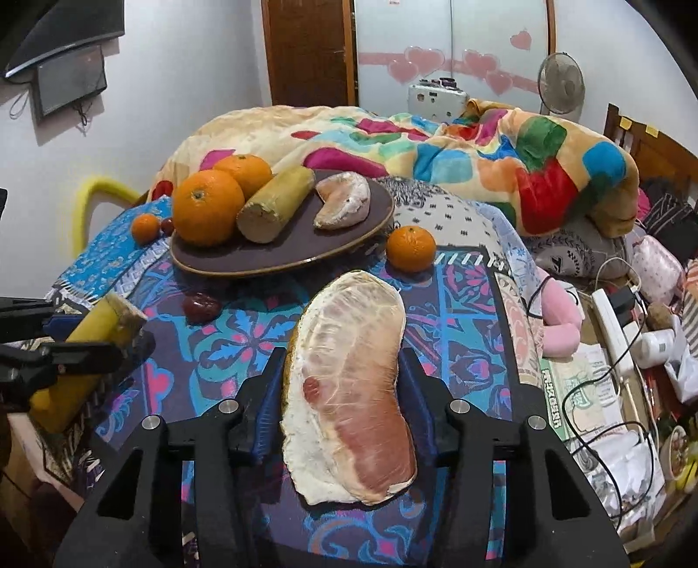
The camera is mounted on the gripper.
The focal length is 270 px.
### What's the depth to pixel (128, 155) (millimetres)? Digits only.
966

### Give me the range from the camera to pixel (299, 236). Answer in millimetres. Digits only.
207

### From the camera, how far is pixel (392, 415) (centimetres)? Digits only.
9.3

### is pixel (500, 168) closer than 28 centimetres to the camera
no

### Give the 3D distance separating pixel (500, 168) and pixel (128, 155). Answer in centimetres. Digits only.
161.1

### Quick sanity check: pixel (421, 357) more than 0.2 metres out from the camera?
no

